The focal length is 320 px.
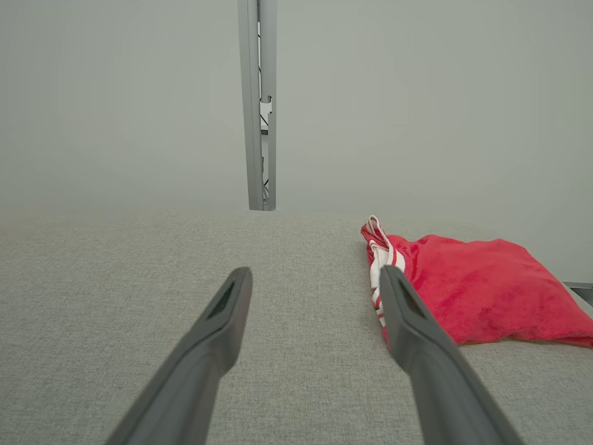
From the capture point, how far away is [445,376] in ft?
0.208

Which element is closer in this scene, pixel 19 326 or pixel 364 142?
pixel 19 326

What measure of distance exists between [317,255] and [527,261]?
0.786 feet

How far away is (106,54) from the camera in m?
0.623

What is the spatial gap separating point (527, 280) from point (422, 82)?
1.599 ft

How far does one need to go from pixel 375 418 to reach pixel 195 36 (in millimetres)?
683

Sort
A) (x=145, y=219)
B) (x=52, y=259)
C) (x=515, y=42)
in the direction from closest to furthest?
(x=52, y=259), (x=145, y=219), (x=515, y=42)

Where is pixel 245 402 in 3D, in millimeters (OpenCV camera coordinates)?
(-33, 117, 204)

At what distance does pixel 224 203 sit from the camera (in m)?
0.763

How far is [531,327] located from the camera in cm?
26.3

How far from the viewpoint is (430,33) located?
59.5 cm

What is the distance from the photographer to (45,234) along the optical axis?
15.57 inches

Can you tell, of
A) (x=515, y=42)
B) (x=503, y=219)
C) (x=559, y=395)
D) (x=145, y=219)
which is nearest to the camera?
(x=559, y=395)

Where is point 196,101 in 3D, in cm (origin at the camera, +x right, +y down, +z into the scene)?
(-21.0, -25.3, 66.2)

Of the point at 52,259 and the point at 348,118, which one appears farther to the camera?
the point at 348,118

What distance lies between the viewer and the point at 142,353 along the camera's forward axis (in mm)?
233

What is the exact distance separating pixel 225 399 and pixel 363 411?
0.295ft

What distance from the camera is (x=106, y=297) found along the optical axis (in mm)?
282

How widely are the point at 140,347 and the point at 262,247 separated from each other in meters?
0.167

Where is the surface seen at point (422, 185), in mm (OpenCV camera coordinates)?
(300, -87, 737)

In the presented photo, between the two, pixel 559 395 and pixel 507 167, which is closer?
pixel 559 395

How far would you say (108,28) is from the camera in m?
0.601

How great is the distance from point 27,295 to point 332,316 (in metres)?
0.273
